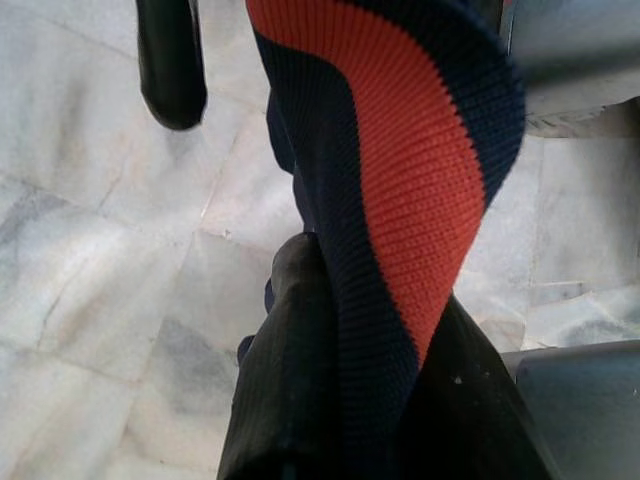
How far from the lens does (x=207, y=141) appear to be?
2.550ft

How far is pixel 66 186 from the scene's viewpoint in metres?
0.735

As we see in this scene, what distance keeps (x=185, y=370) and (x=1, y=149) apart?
20.60 inches

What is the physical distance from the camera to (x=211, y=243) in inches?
29.56

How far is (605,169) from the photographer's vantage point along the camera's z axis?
2.932 feet

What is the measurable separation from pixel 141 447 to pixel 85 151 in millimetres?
541

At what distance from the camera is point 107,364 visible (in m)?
0.706

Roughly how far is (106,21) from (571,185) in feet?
3.352

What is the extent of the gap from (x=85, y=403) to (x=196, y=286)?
10.57 inches

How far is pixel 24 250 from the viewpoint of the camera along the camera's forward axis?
714 mm

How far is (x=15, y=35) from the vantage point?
2.493ft

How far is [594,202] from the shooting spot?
0.884 meters

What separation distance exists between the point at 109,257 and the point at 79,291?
7.7 cm

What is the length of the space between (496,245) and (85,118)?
854 millimetres

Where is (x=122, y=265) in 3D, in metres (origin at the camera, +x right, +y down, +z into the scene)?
(-0.361, 0.044, 0.730)

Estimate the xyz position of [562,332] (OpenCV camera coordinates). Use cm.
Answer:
(50.7, 19.2, 84.6)

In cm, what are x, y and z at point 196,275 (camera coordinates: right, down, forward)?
(-23.0, 6.3, 74.2)

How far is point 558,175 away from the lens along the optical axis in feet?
2.908
